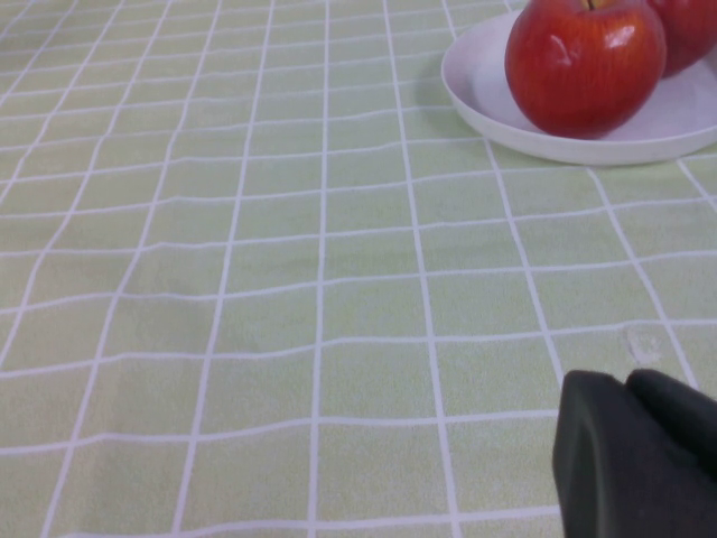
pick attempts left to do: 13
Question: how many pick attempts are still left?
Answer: there are 13 pick attempts left.

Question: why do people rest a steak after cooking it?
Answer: so it keeps more of its juices

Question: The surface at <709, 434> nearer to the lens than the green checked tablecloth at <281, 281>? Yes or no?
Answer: yes

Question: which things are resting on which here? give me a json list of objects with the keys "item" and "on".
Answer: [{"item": "red fruits", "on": "white plate"}, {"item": "white plate", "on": "green tablecloth"}]

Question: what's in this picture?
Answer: a couple of red, round fruits sit on a white plate at the top right of a pale green tablecloth with white grid lines, with a dark gripper poking in at the bottom right.

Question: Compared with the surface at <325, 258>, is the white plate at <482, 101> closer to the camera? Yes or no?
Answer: no

